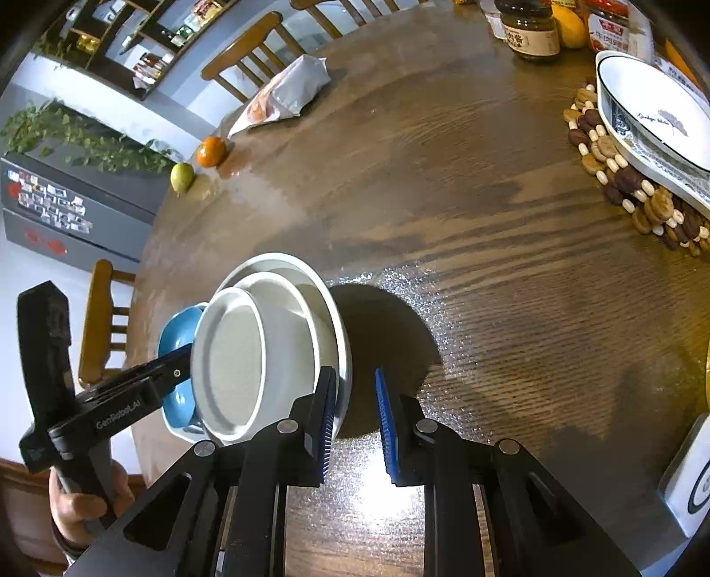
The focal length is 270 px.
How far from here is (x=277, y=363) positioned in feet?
0.382

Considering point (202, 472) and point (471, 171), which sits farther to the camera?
point (471, 171)

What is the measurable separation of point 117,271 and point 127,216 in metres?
0.566

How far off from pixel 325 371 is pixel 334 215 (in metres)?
0.150

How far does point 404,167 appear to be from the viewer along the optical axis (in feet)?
0.645

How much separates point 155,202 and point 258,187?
4.236 ft

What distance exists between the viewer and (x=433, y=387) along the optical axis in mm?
149

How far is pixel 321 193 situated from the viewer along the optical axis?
23.8 centimetres

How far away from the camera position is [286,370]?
119mm

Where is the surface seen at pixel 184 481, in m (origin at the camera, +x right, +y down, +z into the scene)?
(-0.047, 0.050, 0.054)

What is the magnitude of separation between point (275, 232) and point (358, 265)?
0.368ft

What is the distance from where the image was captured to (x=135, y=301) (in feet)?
1.795

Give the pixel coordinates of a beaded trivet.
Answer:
(621, 177)

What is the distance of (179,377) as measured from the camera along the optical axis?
0.169 metres

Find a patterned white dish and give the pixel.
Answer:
(652,119)

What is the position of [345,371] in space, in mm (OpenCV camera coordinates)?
(-3, 30, 121)

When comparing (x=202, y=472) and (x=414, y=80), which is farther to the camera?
(x=414, y=80)

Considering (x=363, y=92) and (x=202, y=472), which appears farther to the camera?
(x=363, y=92)

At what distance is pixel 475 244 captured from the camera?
154 millimetres
